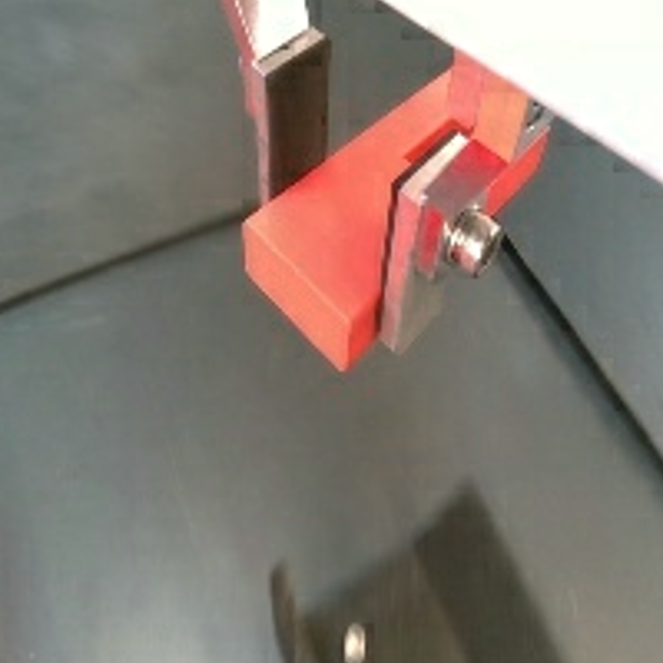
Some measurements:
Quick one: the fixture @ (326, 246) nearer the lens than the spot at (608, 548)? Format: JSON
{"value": true}
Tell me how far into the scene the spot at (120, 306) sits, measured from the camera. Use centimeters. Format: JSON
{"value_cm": 33.1}
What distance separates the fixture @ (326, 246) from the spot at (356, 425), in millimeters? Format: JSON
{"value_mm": 173}
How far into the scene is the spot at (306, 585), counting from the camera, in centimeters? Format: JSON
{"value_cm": 25.9}
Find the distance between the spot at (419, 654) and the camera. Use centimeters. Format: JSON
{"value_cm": 24.1}
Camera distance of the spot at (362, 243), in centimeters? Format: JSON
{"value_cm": 14.2}
